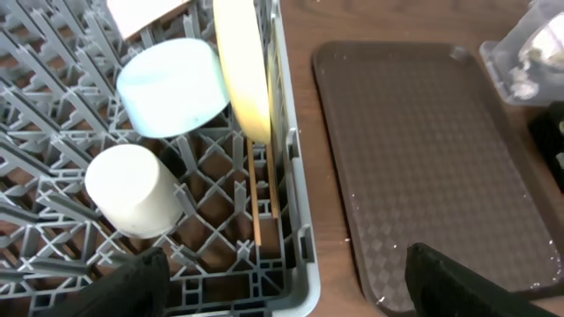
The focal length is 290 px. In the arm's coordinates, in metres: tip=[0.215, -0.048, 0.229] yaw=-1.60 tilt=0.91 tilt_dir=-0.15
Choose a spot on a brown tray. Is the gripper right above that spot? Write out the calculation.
Brown tray: at (441, 188)
Where the gripper would land: (247, 284)
Gap right in the picture ≈ 0.258 m
Gap up in the picture ≈ 0.124 m
Picture right, in the arm's axes = (cos(yaw), sin(yaw)) = (cos(-1.60), sin(-1.60)) = (-0.029, -1.000)
Picture up, in the arm's axes = (-sin(yaw), cos(yaw)) = (1.000, -0.029)
Move = gap right × picture right + gap up × picture up = 0.258 × (-0.029, -1.000) + 0.124 × (1.000, -0.029) = (0.117, -0.262) m
Target = tip + move = (0.215, -0.048) + (0.117, -0.262) = (0.332, -0.310) m
Length of the move = √(0.117² + (-0.262)²) = 0.287 m
Lined up (within 0.02 m)? 0.287 ≥ 0.02, so no
